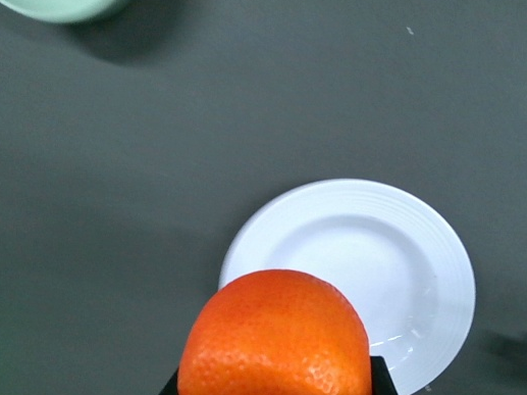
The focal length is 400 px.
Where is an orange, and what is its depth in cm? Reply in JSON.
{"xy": [273, 375], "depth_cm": 11.4}
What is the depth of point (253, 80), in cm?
32.7
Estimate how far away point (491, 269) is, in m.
0.365
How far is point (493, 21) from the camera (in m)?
0.307
